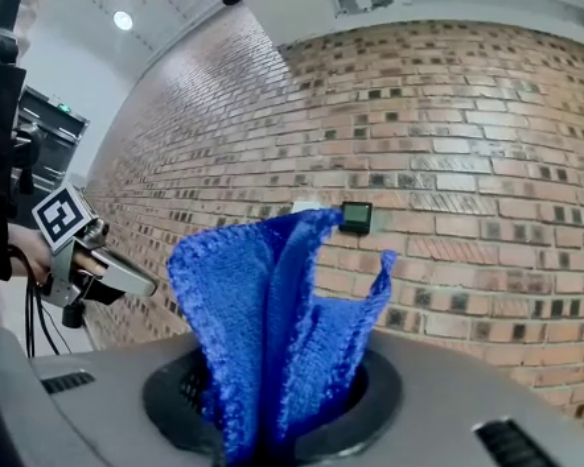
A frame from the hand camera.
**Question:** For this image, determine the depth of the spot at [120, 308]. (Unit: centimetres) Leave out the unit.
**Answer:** 105.2

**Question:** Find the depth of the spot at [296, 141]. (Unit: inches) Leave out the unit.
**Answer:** 28.0

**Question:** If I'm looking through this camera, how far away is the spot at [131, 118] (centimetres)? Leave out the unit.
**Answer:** 209.6

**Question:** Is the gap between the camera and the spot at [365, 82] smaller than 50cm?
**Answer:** no

